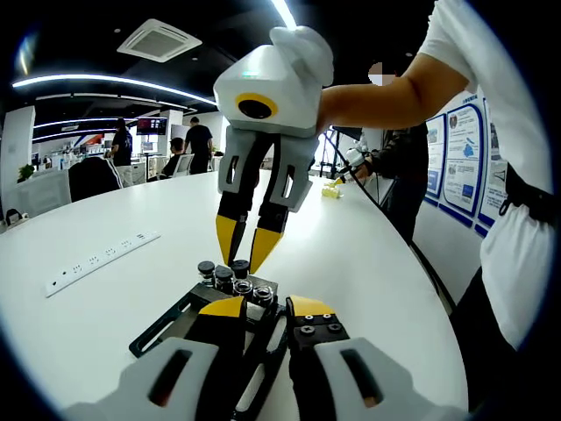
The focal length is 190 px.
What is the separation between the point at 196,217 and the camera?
18.39 inches

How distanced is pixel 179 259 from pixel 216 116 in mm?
6618

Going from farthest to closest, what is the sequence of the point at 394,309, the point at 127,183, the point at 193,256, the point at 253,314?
1. the point at 127,183
2. the point at 193,256
3. the point at 394,309
4. the point at 253,314

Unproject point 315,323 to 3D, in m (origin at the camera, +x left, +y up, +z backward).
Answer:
(-0.022, -0.057, -0.082)

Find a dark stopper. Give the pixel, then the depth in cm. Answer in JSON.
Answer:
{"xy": [240, 264], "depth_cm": 17.0}

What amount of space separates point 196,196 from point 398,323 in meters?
0.73

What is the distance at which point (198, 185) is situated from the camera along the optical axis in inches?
34.27

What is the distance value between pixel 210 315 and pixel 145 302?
6.96 inches

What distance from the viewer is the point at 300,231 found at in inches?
17.71

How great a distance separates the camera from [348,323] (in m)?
0.19

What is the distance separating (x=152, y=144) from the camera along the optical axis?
108.90 inches

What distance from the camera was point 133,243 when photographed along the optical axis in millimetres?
292

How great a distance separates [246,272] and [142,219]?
0.41 metres

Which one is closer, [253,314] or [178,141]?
[253,314]

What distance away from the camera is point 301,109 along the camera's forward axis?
106mm

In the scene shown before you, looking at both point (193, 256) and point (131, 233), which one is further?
point (131, 233)

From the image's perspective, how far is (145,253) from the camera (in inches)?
10.75

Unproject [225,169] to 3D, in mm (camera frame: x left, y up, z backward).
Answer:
(44, 40, -163)
